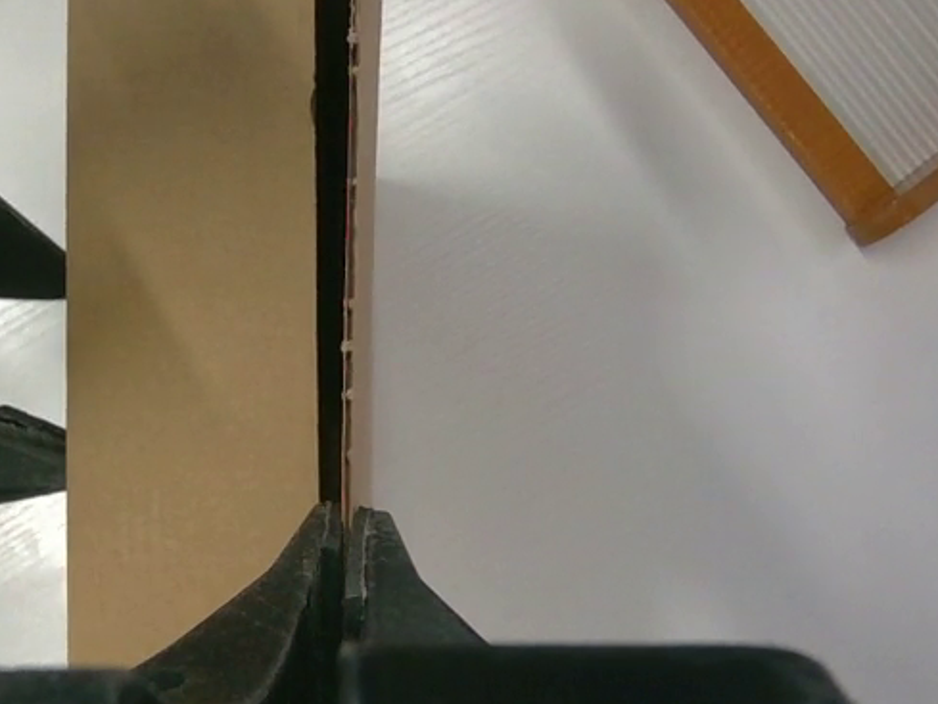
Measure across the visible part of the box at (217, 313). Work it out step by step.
Physical span ≈ 6.4 cm
Opposite edges: (70, 313), (351, 313)
Span in pixels = 351 - 70 = 281 px
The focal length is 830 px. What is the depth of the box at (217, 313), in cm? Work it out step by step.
Depth = focal length · physical span / span in pixels = 830 · 6.4 / 281 = 18.9 cm
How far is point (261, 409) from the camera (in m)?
0.18
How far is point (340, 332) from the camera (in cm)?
18.7
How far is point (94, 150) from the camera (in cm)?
18.5
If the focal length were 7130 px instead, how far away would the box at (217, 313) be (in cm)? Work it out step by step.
Depth = focal length · physical span / span in pixels = 7130 · 6.4 / 281 = 162.4 cm
